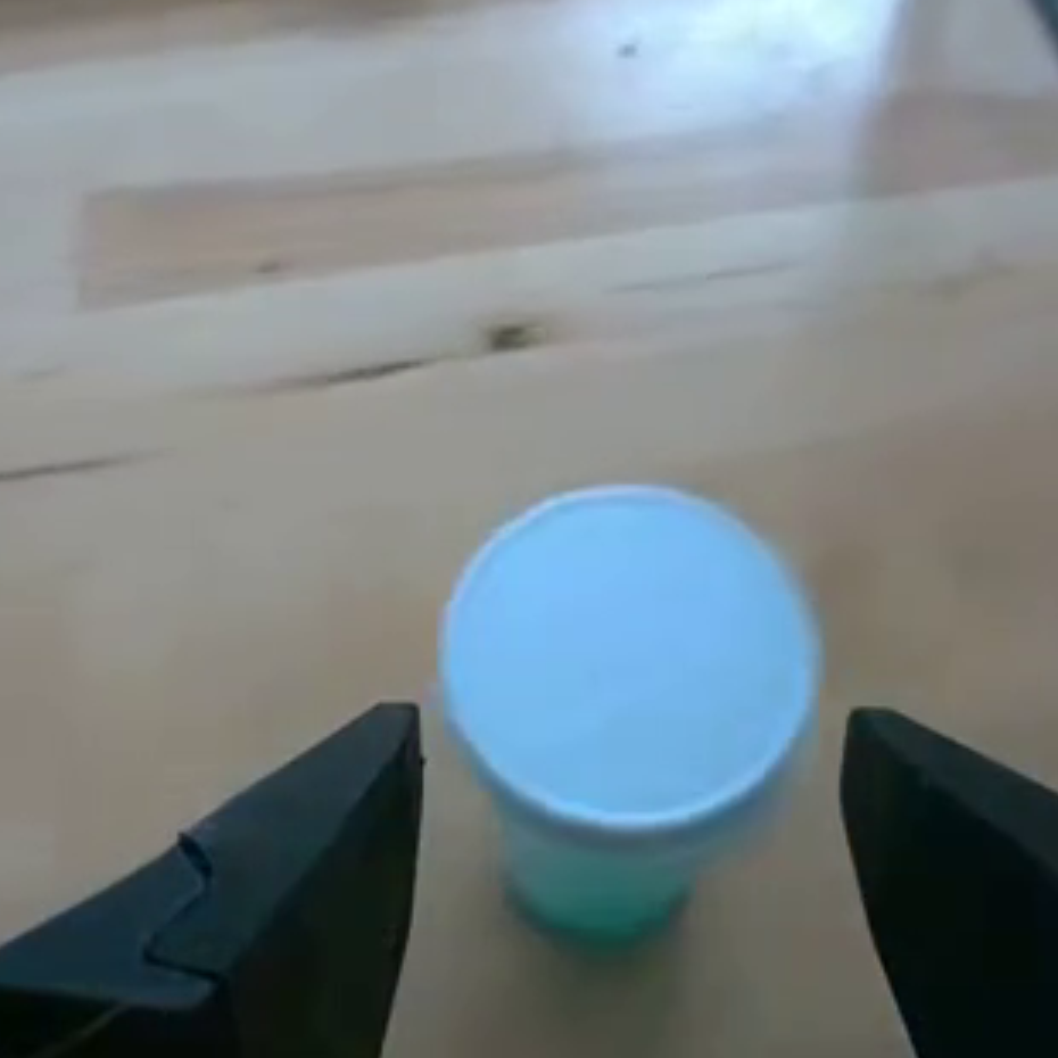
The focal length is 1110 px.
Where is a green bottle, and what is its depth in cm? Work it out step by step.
Position in the image: (616, 715)
Edges: (473, 765), (817, 634)
Size in the image = √((817 − 473)² + (765 − 634)²) = 368 px
Actual size ≈ 2.5 cm
Depth = focal length × actual size / size in the image = 1110 × 2.5 / 368 = 7.5 cm
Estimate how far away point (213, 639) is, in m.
0.15
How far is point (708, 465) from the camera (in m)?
0.16
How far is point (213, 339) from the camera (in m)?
0.17
